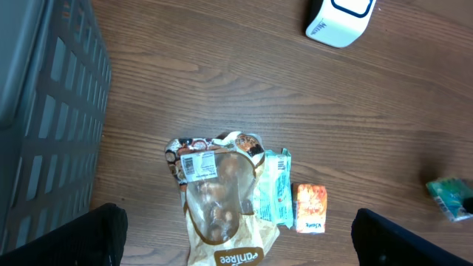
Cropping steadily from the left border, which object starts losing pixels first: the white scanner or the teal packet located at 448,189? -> the white scanner
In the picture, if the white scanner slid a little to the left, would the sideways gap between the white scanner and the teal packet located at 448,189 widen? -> yes
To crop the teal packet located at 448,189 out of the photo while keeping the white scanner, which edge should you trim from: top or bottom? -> bottom
